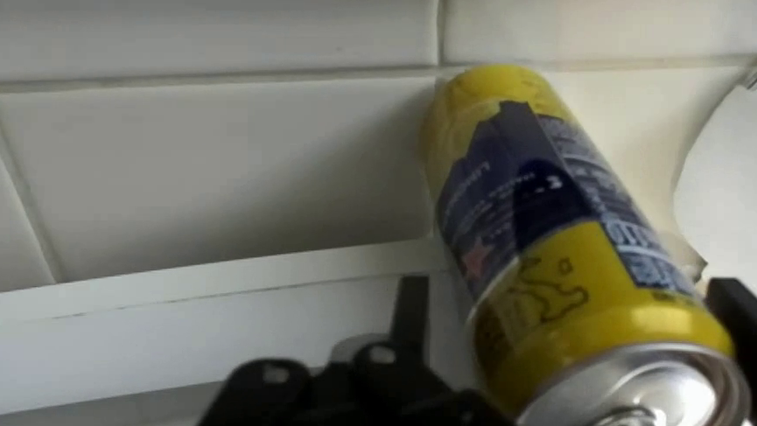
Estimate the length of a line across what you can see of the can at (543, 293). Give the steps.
Physical size ≈ 4.8 cm
Opposite edges: (473, 344), (646, 221)
Size in pixels = √((646 - 473)² + (344 - 221)²) = 212 px
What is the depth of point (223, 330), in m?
0.213
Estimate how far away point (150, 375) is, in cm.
19.8
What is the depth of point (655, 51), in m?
0.239
